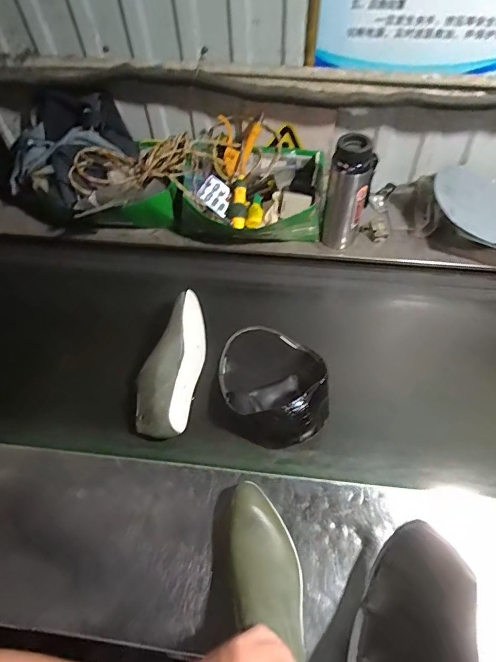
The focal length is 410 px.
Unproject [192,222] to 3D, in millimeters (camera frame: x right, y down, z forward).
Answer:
(-123, -240, 897)

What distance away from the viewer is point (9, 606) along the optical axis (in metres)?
0.53

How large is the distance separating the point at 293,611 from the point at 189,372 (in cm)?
37.6

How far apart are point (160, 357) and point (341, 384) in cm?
51.1

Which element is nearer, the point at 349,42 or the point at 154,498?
the point at 154,498

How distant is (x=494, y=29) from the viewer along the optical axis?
69.0cm

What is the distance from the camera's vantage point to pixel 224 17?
0.74 metres

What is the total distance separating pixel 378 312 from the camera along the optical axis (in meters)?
0.97

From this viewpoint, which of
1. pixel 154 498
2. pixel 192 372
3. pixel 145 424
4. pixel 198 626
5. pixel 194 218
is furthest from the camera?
pixel 194 218

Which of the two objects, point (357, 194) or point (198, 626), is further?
point (357, 194)

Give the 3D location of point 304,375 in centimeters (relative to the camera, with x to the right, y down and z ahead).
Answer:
(10.1, 7.9, 72.4)

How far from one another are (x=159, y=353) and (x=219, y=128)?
0.57m

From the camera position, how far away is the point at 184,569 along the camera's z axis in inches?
21.29

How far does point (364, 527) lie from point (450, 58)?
2.646 ft

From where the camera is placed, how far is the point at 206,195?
90.3 cm

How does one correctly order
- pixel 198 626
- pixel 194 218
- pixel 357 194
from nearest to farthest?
1. pixel 198 626
2. pixel 357 194
3. pixel 194 218

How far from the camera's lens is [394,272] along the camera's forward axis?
94.0 cm

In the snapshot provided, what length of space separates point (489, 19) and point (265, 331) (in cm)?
65.2

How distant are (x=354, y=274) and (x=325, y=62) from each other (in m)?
0.43

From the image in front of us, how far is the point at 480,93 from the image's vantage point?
0.76 m

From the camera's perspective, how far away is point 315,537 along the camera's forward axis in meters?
0.56

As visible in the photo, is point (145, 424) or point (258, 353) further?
point (258, 353)

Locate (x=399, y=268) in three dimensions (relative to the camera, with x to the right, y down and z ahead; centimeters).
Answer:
(34.8, -14.3, 93.3)
